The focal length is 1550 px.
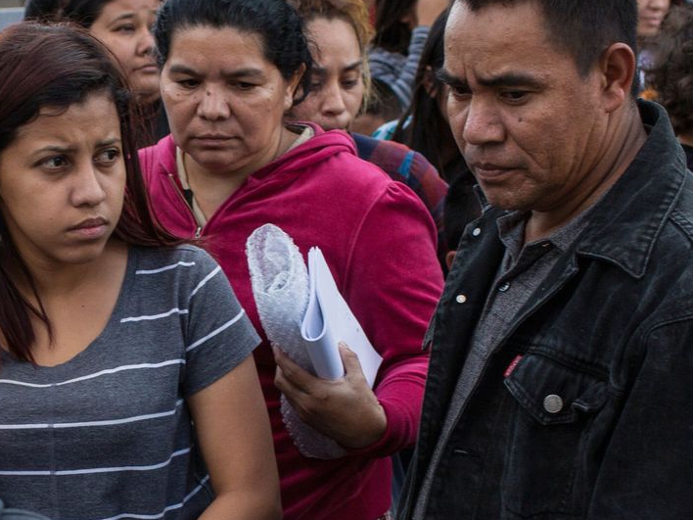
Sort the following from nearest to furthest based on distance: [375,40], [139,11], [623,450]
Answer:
[623,450] < [139,11] < [375,40]

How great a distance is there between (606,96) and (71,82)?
3.09 ft

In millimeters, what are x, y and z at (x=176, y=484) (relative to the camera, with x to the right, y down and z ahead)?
(-322, 428, 2944)

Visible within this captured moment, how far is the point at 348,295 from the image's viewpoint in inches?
138

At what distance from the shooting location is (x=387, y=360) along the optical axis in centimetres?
354

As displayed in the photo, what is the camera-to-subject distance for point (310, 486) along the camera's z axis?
3.36m

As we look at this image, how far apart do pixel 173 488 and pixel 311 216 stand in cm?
82

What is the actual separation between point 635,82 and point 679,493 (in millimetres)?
790

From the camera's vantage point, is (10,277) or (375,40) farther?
(375,40)

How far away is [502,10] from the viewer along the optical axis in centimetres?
264

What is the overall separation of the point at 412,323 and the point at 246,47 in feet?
2.41

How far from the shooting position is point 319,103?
506 cm

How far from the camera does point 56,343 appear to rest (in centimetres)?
284

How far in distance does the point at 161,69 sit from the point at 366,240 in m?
0.70

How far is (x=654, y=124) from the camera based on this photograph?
2740mm

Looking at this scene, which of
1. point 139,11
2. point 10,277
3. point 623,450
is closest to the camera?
point 623,450

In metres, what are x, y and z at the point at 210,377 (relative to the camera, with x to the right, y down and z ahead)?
(-0.25, 0.22, 2.88)

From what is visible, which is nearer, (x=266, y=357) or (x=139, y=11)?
(x=266, y=357)

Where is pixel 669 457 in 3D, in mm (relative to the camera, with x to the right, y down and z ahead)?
(477, 298, 2423)

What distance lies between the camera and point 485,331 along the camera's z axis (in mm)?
2819

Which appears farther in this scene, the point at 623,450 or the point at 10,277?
the point at 10,277

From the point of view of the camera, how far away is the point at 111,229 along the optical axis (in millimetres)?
2890

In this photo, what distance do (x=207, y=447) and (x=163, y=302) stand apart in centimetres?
28
